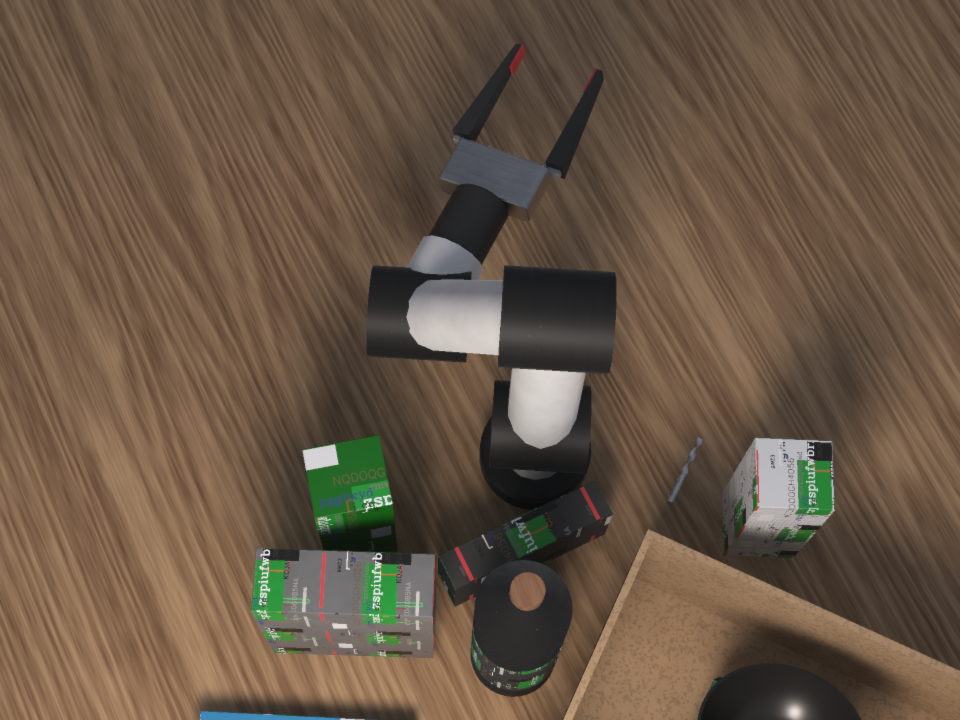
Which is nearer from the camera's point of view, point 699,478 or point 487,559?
point 487,559

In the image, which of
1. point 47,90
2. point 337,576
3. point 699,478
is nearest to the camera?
point 337,576

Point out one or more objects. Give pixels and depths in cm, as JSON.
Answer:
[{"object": "bottle", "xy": [519, 627], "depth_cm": 144.8}]

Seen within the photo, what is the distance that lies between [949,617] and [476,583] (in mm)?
498

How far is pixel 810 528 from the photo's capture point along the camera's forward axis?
5.350 ft

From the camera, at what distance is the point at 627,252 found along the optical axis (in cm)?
186.5

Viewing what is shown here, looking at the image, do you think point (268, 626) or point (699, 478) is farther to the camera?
point (699, 478)

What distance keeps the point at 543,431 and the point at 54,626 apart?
54.9 cm

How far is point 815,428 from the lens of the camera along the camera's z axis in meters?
1.799

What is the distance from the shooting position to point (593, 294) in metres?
1.417

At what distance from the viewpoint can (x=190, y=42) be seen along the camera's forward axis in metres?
1.944

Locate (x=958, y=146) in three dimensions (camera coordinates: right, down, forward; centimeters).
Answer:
(55.2, -24.6, 192.0)

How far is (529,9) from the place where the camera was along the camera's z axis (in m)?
1.969

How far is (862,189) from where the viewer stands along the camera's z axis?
6.227 feet

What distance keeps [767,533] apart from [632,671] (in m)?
0.201

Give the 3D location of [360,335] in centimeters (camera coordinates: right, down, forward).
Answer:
(-13.1, -2.7, 182.4)

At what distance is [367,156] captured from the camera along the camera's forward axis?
189.9 centimetres

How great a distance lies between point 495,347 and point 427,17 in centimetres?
61.7
